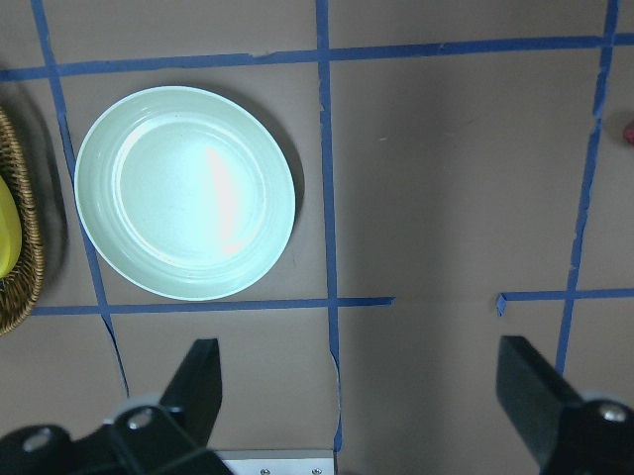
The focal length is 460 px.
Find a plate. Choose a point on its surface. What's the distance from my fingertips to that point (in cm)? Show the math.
Where the fingertips would meet: pixel (358, 347), depth ≈ 15.9 cm
Plate: pixel (185, 193), depth ≈ 43.3 cm
Forward = object depth − fingertip depth = 43.3 − 15.9 = 27.4 cm
Right of the fingertips ≈ -14.2 cm
Down from the fingertips ≈ -7.8 cm
Total distance = √(forward² + right² + down²) = √(27.4² + (-14.2)² + (-7.8)²) = 31.8 cm
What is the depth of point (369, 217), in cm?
44.4
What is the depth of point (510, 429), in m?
0.528
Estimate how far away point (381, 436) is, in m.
0.535
